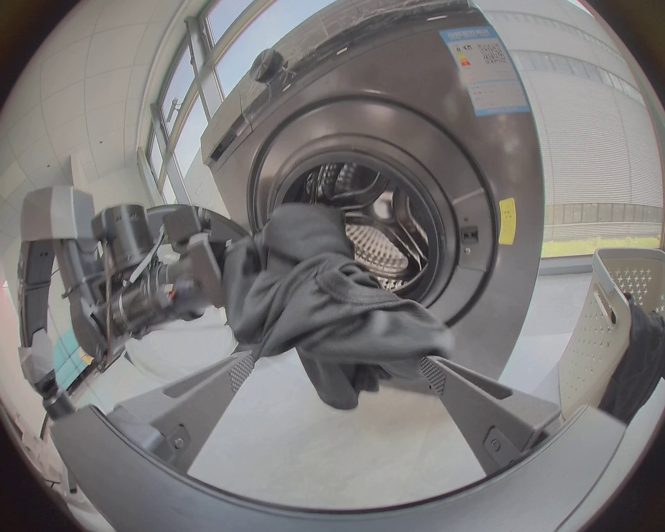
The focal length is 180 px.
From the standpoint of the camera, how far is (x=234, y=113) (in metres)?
0.24

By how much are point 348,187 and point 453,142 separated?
15.77 inches

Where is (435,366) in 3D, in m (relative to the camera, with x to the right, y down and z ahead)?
(0.055, 0.054, 0.080)

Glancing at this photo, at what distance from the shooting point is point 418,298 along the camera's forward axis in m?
0.27

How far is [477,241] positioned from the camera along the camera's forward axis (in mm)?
186

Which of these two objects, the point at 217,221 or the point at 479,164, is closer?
the point at 479,164

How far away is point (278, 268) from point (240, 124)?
306 mm

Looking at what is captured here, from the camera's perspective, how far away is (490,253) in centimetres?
18.2

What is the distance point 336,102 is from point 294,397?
0.77m

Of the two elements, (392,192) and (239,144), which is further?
(392,192)

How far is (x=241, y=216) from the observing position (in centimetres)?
39.1

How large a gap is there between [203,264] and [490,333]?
0.39 metres

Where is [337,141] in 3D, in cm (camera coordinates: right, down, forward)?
(0.5, -16.6, 21.2)

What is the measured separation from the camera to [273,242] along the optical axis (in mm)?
136

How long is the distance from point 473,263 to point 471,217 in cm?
6.3

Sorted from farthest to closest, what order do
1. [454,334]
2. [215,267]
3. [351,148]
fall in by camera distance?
1. [454,334]
2. [351,148]
3. [215,267]

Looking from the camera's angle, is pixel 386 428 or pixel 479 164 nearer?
pixel 479 164

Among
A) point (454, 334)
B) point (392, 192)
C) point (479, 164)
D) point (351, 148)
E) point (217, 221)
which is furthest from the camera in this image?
point (392, 192)

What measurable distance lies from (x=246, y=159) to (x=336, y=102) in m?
0.21

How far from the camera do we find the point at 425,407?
1.227 ft

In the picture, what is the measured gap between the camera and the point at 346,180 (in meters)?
0.52

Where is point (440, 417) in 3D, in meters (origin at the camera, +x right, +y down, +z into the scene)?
(0.275, 0.392, 0.334)

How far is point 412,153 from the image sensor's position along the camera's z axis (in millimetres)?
178
